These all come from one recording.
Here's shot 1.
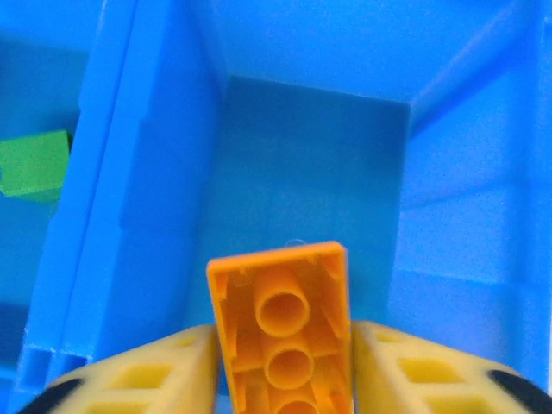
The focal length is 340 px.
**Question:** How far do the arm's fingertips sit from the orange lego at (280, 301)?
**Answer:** 1.8 centimeters.

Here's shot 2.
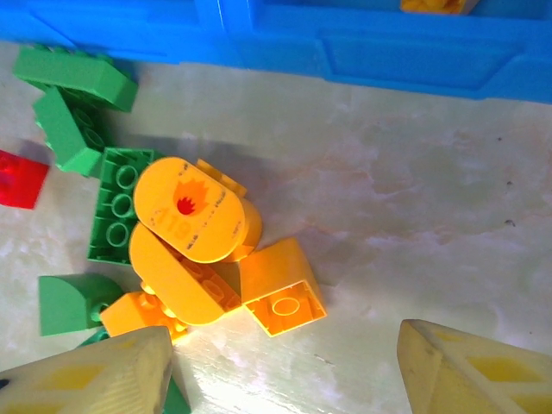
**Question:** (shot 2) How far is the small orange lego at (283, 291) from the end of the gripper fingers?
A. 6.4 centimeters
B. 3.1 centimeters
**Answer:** A

